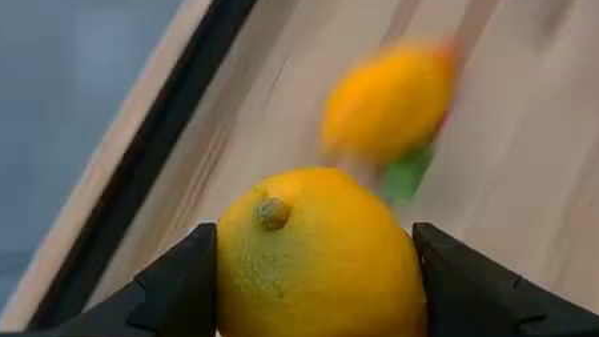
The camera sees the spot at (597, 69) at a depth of 0.28 m.
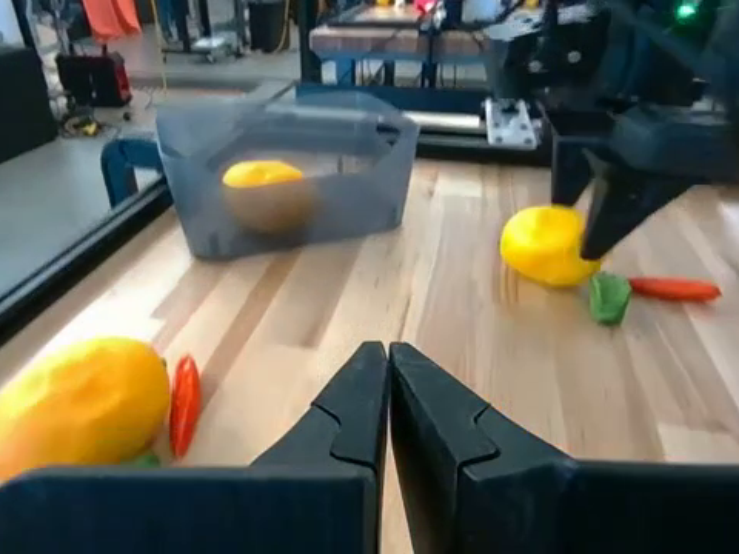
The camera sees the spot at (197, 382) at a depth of 0.26 m.
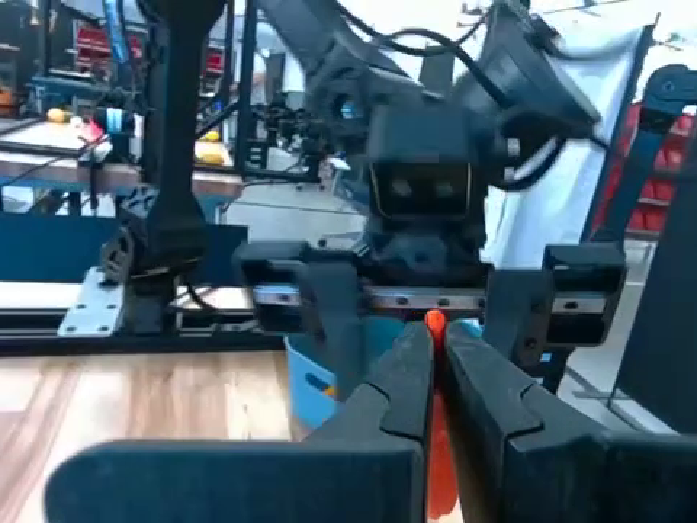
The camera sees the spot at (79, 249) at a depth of 1.34 m.
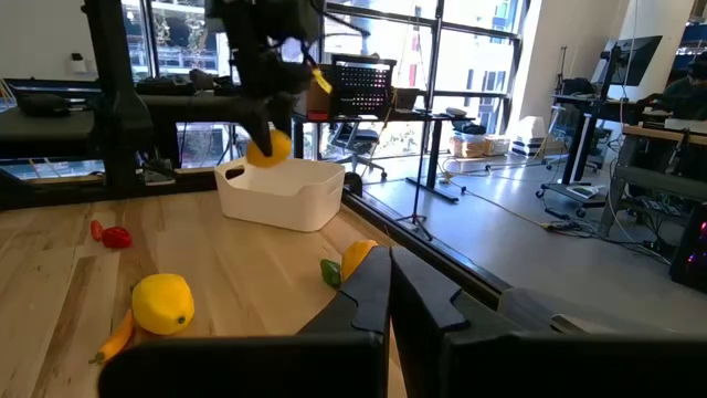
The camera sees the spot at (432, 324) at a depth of 0.06 m.
